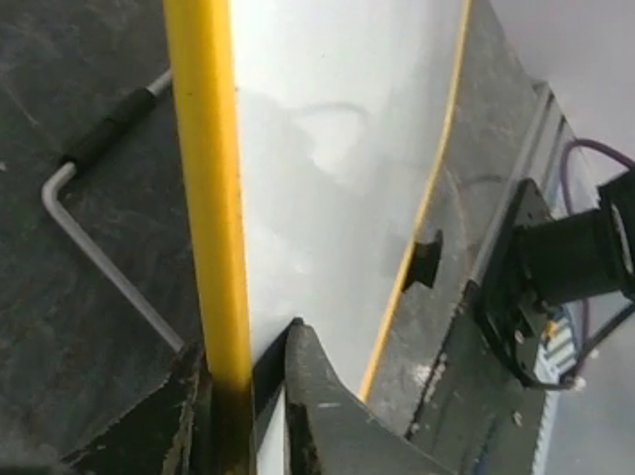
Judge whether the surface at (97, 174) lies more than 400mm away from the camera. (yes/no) no
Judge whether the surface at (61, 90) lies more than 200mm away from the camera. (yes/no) yes
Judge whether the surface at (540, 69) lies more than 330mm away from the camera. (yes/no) yes
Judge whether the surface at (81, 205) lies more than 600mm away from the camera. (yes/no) no
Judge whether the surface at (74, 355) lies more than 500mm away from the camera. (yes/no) no
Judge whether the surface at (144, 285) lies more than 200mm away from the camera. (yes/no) yes
